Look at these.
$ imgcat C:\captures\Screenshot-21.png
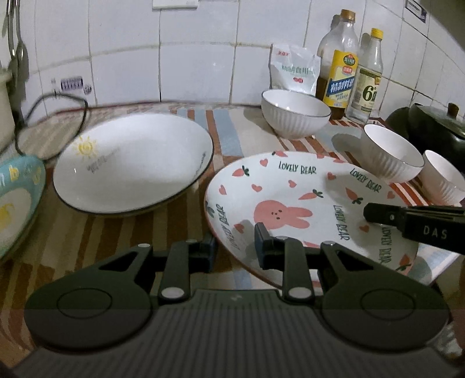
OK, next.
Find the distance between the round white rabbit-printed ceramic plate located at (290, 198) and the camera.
Depth: 21.2 centimetres.

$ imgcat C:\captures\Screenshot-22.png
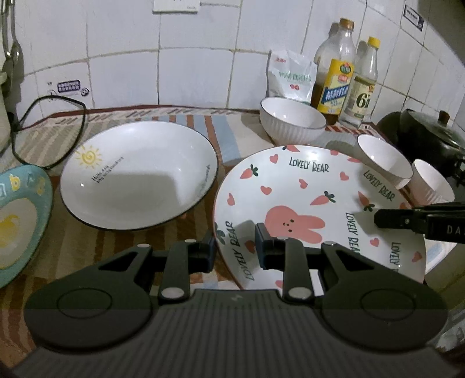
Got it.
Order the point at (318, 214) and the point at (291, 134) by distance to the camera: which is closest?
The point at (318, 214), by the look of it.

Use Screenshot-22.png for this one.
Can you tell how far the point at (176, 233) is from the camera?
Approximately 21.7 centimetres.

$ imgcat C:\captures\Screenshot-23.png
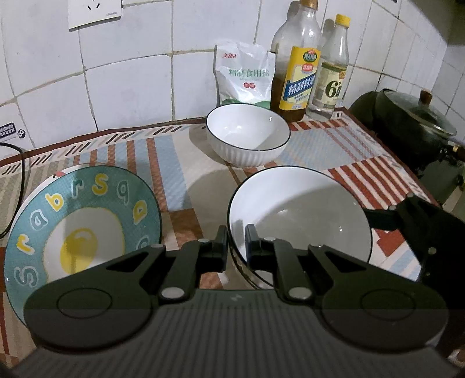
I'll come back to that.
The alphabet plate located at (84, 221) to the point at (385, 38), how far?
Around 79.5 centimetres, point to point.

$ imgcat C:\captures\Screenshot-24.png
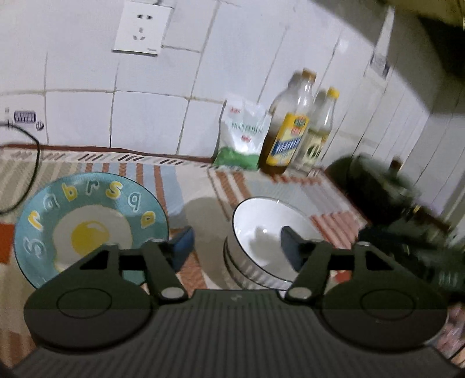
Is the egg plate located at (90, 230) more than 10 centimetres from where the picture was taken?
yes

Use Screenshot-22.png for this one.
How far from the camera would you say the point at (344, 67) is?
It's roughly 38.5 centimetres from the lens.

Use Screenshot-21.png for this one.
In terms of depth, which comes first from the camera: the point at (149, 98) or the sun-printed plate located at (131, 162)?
It looks like the sun-printed plate located at (131, 162) is nearer.

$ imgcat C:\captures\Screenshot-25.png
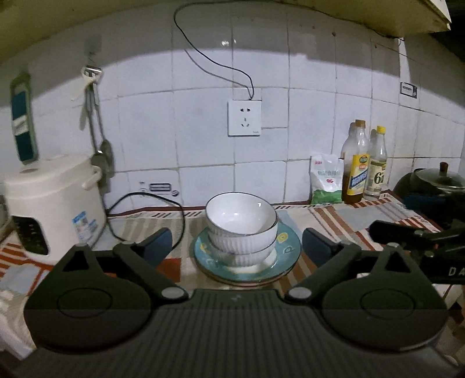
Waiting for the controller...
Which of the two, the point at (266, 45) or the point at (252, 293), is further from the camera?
The farther one is the point at (266, 45).

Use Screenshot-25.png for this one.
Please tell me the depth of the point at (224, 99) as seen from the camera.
Maybe 53.2 centimetres.

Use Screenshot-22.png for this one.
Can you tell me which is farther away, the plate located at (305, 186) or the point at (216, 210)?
The plate located at (305, 186) lies farther out.

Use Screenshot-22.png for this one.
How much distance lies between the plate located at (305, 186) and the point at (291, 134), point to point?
Around 12.9 centimetres.

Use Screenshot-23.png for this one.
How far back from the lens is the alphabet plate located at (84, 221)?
Depth: 20.2 centimetres.

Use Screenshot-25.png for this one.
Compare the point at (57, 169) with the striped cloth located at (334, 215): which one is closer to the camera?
I'd say the point at (57, 169).

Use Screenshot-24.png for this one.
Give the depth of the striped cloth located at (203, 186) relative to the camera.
Around 41.3 centimetres.

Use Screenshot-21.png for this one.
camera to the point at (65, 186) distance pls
Estimated at 18.4 centimetres.

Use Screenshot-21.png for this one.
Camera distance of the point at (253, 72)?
It's about 42.9 centimetres away.

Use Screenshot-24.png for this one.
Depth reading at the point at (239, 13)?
Looks like 32.5 centimetres.

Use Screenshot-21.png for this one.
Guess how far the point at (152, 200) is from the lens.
The point at (152, 200) sits about 20.9 centimetres away.

